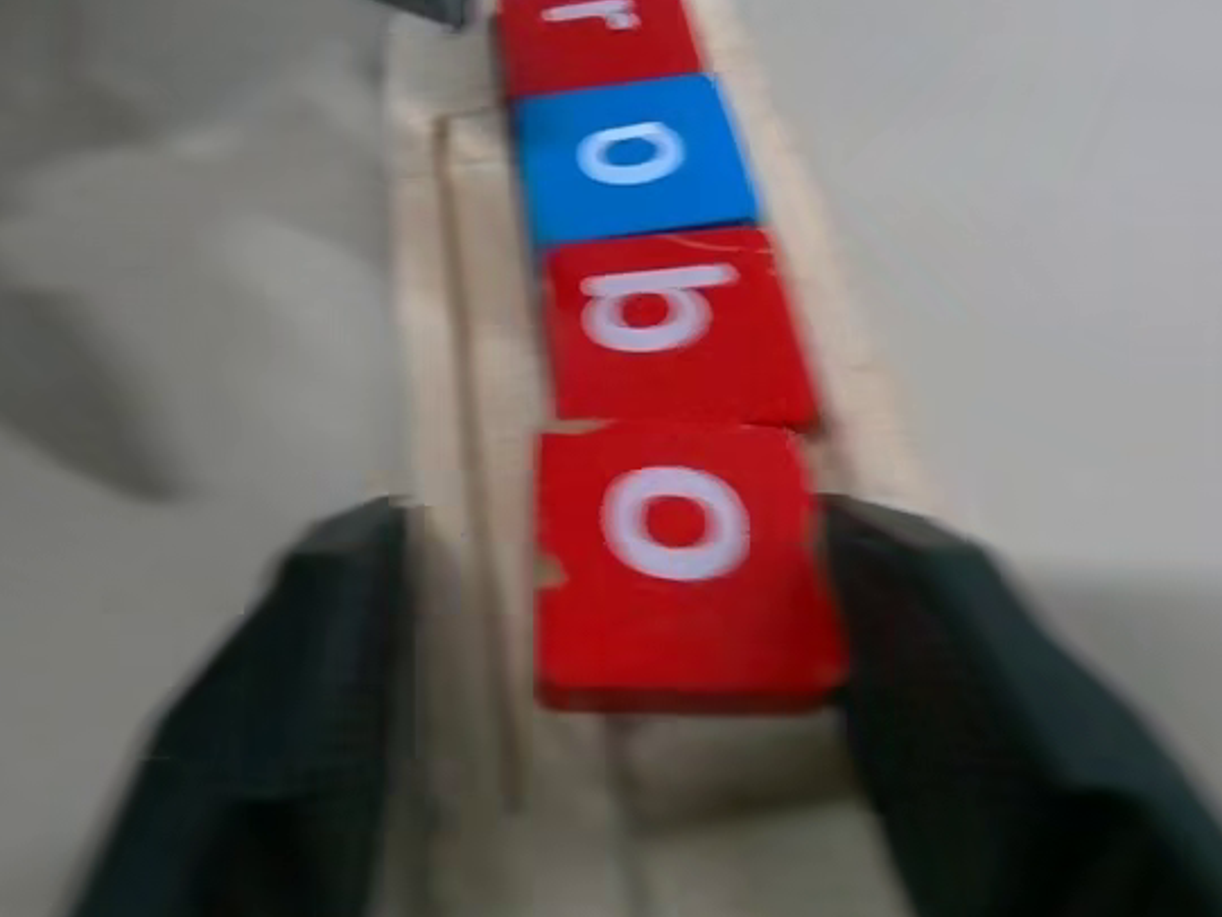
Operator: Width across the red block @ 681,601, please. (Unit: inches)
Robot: 1.1 in
